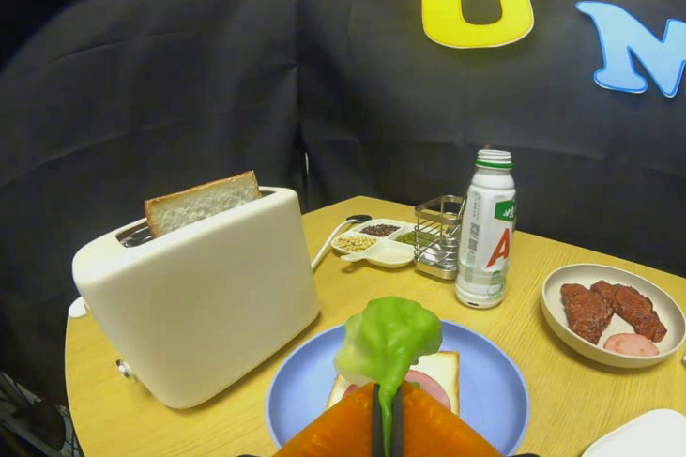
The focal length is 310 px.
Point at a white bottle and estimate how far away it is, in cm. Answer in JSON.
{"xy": [486, 234], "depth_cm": 30.9}
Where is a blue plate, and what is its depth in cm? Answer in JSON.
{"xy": [498, 392], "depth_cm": 22.0}
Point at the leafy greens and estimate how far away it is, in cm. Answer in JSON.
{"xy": [388, 340], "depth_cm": 14.6}
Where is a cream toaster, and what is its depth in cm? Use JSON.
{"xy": [198, 305], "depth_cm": 20.0}
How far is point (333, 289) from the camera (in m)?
0.404
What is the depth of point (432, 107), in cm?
60.6
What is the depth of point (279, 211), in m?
0.252
